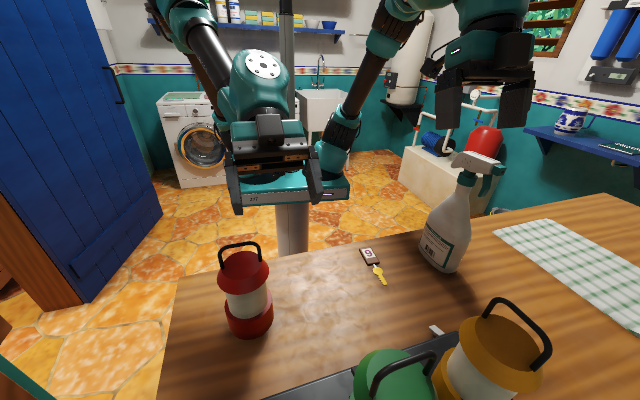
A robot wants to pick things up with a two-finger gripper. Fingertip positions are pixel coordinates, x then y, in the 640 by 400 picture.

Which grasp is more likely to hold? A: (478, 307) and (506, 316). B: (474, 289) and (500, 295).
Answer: A

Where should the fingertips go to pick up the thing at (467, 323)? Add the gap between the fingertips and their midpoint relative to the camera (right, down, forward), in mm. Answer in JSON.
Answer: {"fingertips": [[471, 303], [561, 374]], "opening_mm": 84, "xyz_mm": [195, 138, 254]}

